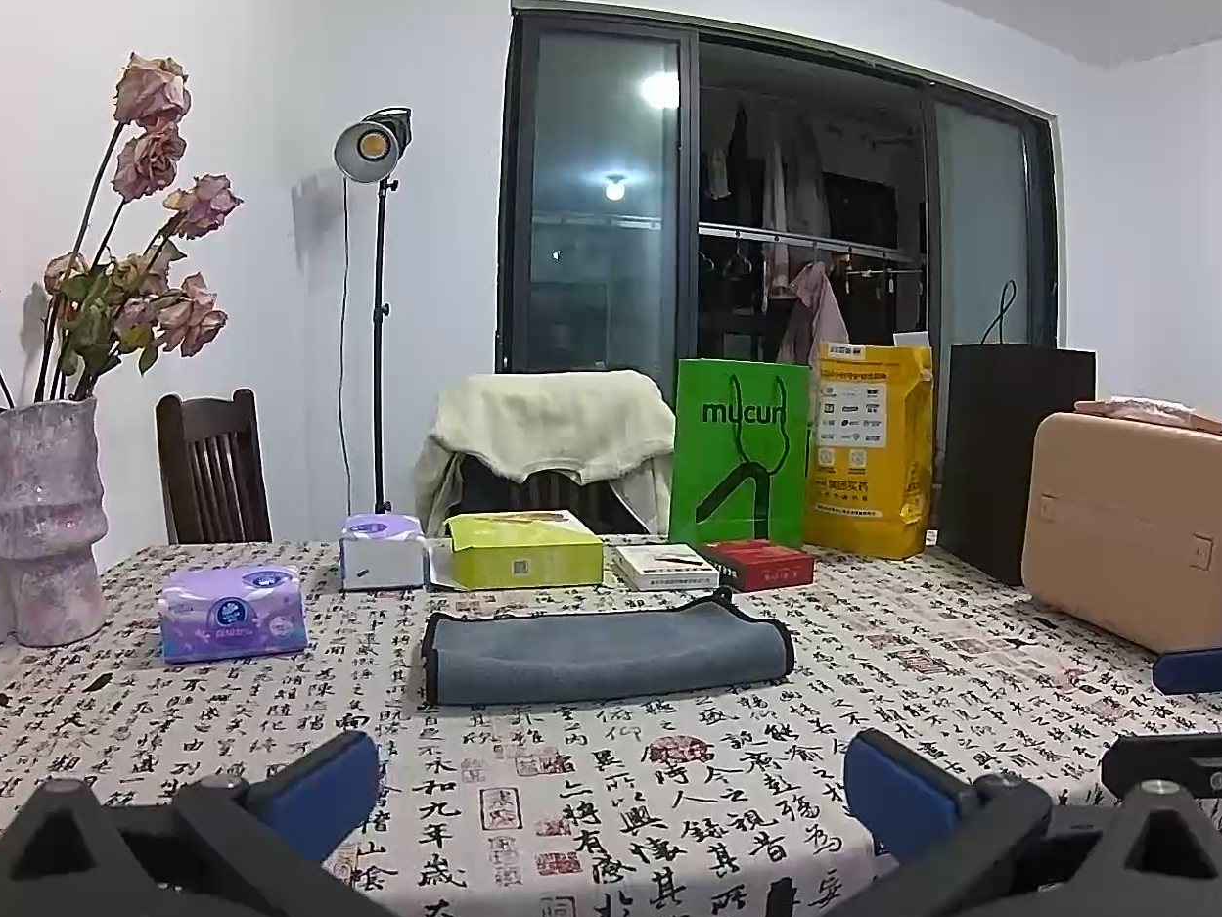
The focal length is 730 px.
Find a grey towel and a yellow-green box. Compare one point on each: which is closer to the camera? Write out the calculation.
Grey towel: pixel (609, 655), depth: about 59.2 cm
Yellow-green box: pixel (525, 552), depth: about 81.9 cm
Compare the depths: 59.2 < 81.9
Closer to the camera: grey towel
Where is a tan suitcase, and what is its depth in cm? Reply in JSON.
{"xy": [1152, 542], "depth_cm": 59.0}
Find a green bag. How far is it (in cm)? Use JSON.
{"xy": [741, 454], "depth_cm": 97.5}
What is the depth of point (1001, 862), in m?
0.073
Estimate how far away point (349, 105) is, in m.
1.926
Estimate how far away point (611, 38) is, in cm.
213.3
